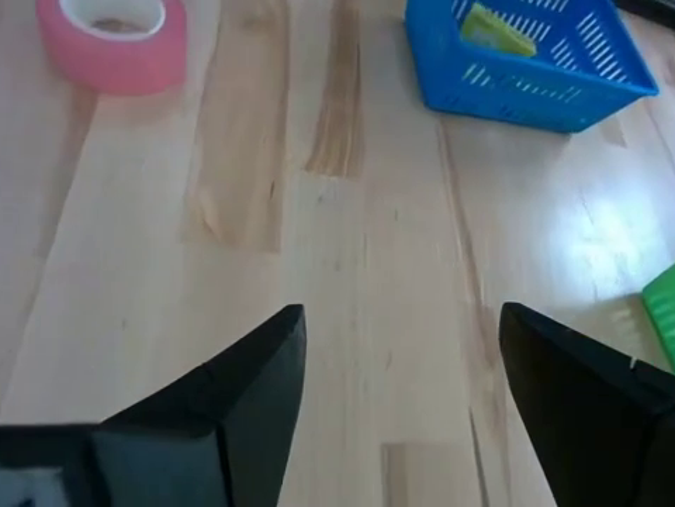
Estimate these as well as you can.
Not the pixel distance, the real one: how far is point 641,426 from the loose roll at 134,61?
~228 mm
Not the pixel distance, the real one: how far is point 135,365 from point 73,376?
~19 mm
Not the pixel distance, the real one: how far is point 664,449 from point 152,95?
~237 mm
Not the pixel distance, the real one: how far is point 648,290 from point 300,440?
~220 mm
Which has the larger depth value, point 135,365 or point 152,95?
It's point 152,95.
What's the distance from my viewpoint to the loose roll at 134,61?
210 mm, roughly.
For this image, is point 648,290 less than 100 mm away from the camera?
no
